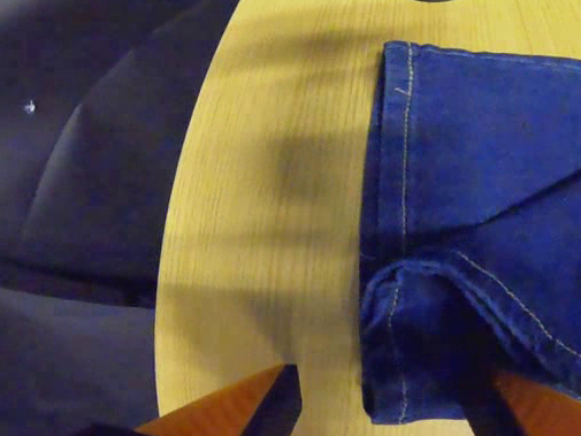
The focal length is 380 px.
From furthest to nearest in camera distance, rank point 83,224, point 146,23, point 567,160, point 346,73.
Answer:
point 83,224 → point 146,23 → point 346,73 → point 567,160

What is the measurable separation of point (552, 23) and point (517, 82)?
68 millimetres

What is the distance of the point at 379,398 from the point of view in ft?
0.44

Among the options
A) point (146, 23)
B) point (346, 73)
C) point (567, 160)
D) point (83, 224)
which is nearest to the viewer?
point (567, 160)

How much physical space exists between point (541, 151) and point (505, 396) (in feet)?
0.40

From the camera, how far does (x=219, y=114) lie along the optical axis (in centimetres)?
21.1

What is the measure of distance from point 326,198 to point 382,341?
7.9 cm

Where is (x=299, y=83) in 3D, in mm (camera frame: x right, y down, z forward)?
(2, -85, 195)

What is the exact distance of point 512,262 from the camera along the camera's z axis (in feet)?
0.42

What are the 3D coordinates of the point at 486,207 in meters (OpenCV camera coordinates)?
(0.083, -0.005, 0.141)

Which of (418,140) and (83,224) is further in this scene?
(83,224)

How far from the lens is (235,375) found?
0.18 metres

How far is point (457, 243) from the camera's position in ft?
0.46

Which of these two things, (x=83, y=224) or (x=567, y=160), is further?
(x=83, y=224)

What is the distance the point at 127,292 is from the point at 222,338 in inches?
12.34

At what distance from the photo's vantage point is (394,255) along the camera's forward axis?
0.15m

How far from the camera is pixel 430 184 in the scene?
5.96 inches

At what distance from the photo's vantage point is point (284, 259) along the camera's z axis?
6.97 inches

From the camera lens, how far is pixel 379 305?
0.479 ft

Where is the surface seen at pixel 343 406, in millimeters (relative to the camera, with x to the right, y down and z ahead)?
(20, 103, 154)

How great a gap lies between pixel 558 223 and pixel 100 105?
0.38 m

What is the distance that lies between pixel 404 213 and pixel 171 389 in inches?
6.85

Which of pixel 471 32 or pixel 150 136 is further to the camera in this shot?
pixel 150 136
